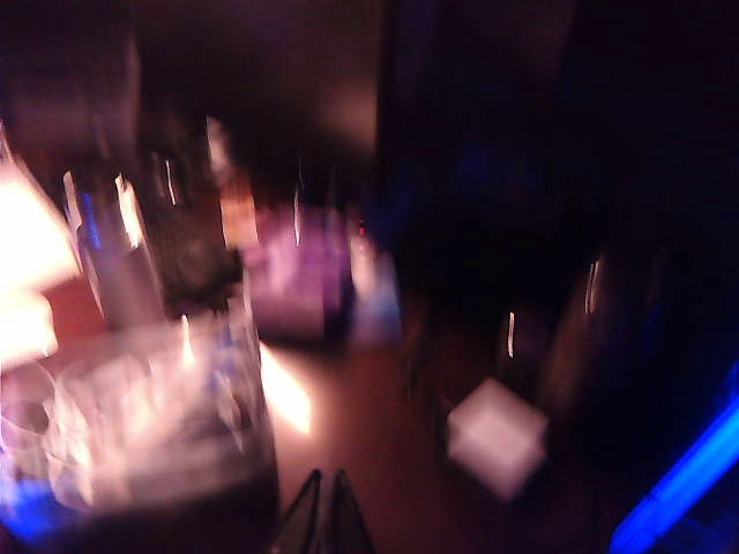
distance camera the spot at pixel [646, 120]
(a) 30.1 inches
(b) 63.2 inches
(a)

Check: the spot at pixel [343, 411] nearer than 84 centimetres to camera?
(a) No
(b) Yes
(b)

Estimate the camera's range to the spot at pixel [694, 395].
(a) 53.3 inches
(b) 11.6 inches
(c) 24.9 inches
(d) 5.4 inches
(c)

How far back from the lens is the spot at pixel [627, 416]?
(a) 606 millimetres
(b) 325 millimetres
(a)

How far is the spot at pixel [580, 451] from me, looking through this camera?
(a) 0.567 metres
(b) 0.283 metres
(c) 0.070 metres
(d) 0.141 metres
(a)

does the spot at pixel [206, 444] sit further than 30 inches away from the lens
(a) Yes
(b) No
(b)

